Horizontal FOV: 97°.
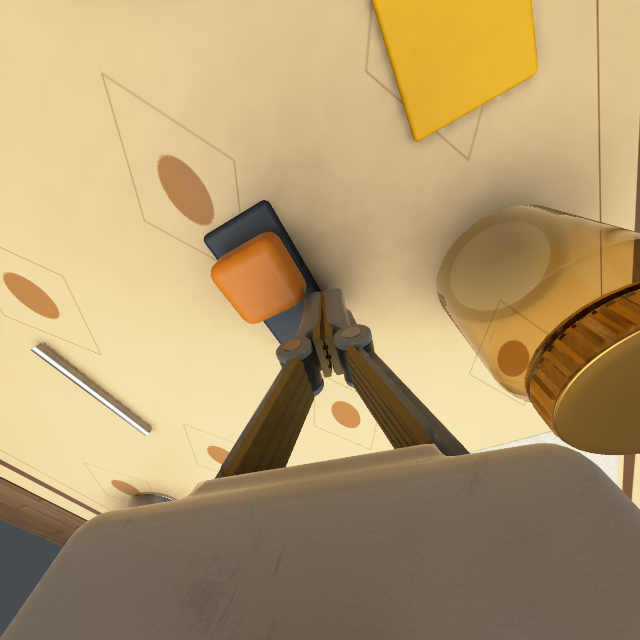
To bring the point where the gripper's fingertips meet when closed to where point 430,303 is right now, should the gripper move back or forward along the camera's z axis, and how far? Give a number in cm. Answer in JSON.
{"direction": "forward", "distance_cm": 2.9}

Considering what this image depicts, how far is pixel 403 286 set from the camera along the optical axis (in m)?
0.195

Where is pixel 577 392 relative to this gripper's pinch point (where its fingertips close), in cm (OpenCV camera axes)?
(8.2, 2.6, -7.8)

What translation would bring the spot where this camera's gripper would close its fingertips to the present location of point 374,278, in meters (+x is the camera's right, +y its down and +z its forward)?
(0.033, -0.027, 0.020)

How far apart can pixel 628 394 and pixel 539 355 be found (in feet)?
0.087

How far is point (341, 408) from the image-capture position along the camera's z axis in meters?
0.261

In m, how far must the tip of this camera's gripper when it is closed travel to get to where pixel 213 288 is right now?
0.086

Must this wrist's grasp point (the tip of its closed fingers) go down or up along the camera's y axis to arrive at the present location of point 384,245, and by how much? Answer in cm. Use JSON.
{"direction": "up", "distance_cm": 4.6}

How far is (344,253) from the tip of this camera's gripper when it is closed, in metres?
0.045

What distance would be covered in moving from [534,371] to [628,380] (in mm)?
24

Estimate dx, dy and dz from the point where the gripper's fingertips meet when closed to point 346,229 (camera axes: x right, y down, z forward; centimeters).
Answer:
(1.2, -5.5, 0.3)

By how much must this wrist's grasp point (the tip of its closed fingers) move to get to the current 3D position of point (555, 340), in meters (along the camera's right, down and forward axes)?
(0.080, 0.009, -0.073)

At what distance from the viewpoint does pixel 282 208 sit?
0.555ft

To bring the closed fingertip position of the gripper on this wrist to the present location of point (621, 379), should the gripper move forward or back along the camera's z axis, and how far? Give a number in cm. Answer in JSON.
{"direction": "back", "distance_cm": 8.2}

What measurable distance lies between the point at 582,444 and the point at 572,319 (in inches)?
2.03

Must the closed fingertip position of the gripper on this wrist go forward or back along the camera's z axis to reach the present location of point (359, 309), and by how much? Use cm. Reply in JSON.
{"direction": "forward", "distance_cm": 3.3}

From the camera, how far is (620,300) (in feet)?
0.293

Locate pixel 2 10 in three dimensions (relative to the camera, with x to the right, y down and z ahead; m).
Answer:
(-0.144, -0.140, 0.127)

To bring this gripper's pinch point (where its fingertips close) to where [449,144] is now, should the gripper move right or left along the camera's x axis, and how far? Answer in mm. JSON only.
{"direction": "right", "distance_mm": 65}

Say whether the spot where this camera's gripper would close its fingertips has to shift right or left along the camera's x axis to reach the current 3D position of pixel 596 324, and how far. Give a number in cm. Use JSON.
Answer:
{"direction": "right", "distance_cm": 8.4}
